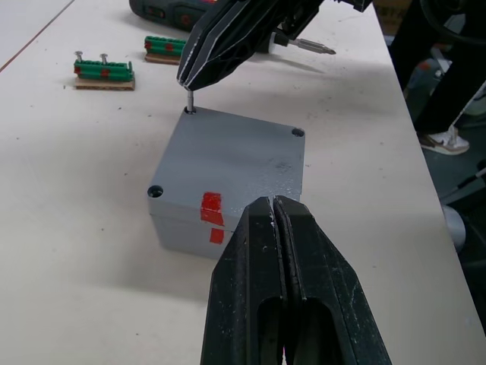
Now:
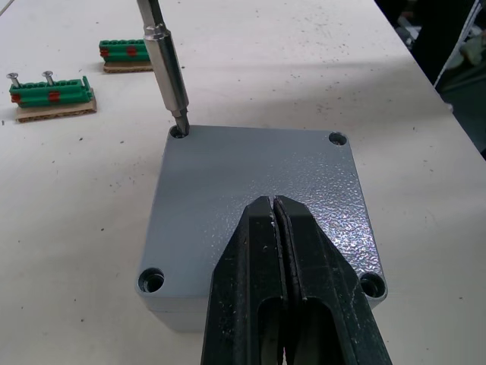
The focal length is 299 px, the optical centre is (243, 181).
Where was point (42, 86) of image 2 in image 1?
[97, 64]
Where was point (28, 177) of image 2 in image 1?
[77, 129]
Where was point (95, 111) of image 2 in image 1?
[133, 89]
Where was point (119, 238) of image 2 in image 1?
[136, 181]
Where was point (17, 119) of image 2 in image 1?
[75, 86]
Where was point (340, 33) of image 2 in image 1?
[344, 57]
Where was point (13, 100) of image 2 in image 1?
[75, 71]
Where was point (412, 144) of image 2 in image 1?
[375, 155]
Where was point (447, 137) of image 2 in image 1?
[406, 154]
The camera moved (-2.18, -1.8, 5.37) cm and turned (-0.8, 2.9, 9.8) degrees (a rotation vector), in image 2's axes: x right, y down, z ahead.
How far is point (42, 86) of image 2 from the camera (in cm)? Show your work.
Same point in image 1: (97, 64)
Lens distortion: too large to triangulate
Depth by eye ~ 20.0 cm
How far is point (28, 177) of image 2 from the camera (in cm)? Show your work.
Same point in image 1: (77, 129)
Lens distortion: too large to triangulate
Depth by eye ~ 17.2 cm
